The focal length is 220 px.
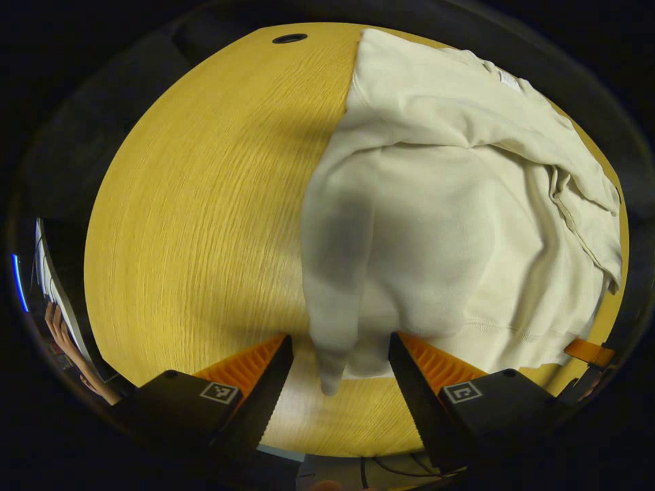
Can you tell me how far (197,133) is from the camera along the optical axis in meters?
0.158

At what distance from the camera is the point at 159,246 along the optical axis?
15.8 centimetres

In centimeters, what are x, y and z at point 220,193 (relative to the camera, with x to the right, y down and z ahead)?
(-8.7, -4.7, 15.6)

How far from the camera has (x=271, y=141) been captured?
0.154 metres

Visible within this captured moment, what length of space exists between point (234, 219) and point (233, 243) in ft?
0.067

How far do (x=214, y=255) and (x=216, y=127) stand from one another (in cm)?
13.5

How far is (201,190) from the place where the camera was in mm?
156

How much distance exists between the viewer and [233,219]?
0.509 feet

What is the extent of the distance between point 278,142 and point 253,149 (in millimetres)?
21

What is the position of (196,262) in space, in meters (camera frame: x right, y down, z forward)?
(-0.109, 0.015, 0.156)

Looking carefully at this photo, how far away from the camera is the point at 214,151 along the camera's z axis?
0.513ft

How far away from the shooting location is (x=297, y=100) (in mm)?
154

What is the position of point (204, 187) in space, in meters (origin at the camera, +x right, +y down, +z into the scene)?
(-0.104, -0.055, 0.156)

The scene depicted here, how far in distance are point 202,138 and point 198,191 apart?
0.063 m

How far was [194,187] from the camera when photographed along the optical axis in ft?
0.514

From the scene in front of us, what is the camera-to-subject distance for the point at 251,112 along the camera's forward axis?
15.6cm
